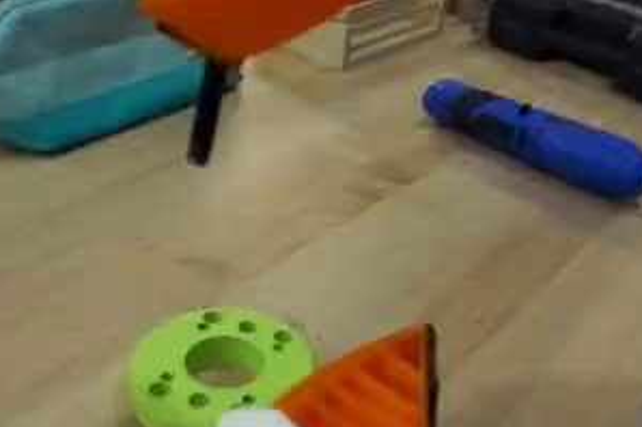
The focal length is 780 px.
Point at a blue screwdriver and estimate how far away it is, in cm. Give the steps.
Location: (593, 160)
Opposite edges: (541, 169), (559, 116)
Size in pixels = sqrt((559 - 541)**2 + (169 - 116)**2) = 56 px
Physical size ~ 4.5 cm
Distance = focal length * physical size / size in pixels = 780 * 4.5 / 56 = 62.7 cm
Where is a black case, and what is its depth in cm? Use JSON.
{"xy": [593, 24], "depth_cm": 82.3}
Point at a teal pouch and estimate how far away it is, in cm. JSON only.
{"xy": [67, 67], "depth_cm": 55.0}
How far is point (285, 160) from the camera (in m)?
0.598
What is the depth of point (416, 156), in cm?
63.9
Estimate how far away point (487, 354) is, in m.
0.452
